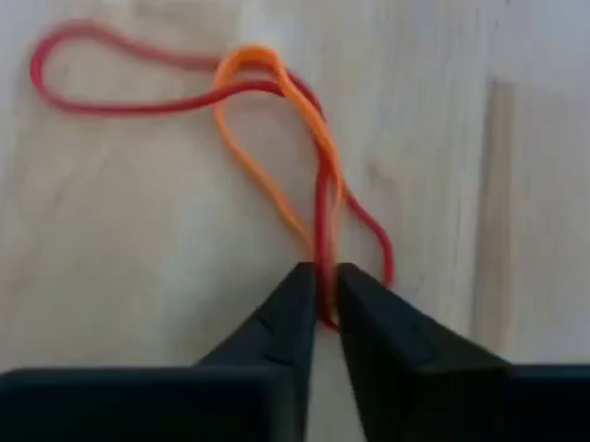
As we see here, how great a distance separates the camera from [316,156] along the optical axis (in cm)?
11.5

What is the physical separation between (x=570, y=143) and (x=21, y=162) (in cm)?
16.5

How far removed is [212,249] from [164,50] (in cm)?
6.1

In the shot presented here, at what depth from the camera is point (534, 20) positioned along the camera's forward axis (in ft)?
0.470

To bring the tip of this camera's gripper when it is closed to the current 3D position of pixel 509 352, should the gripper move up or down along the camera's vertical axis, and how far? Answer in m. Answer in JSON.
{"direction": "down", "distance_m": 0.019}

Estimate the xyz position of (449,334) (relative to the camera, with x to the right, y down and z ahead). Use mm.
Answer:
(26, 19, 68)

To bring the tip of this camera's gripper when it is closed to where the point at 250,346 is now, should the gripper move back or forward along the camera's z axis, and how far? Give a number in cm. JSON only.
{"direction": "back", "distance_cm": 4.6}

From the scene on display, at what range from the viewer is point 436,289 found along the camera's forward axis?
0.369ft

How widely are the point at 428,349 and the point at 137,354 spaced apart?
0.224 feet

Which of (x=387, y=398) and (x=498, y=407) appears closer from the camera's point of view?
(x=498, y=407)

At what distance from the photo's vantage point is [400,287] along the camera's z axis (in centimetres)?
11.1

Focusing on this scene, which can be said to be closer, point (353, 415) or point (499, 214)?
point (353, 415)

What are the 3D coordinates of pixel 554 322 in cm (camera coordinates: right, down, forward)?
(7.5, 2.9, 11.5)

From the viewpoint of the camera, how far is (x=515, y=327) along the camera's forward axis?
0.113 metres

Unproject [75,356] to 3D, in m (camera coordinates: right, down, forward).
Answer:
(-0.052, 0.032, 0.094)

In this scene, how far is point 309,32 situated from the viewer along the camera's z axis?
126mm

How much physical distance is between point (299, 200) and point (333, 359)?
0.140 feet

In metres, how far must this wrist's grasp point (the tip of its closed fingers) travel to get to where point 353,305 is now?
0.021

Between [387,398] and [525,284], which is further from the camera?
[525,284]

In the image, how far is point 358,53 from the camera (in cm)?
12.7

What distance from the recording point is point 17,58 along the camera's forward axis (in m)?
0.109

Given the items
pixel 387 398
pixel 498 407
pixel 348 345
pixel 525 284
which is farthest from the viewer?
pixel 525 284

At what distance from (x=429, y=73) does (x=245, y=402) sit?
125 mm

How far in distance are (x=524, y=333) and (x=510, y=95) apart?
77 mm

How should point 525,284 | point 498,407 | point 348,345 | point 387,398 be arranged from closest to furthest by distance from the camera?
point 498,407 < point 387,398 < point 348,345 < point 525,284

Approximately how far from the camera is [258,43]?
0.400ft

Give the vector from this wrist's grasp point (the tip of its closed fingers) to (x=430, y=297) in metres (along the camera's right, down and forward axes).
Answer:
(0.027, 0.003, 0.002)
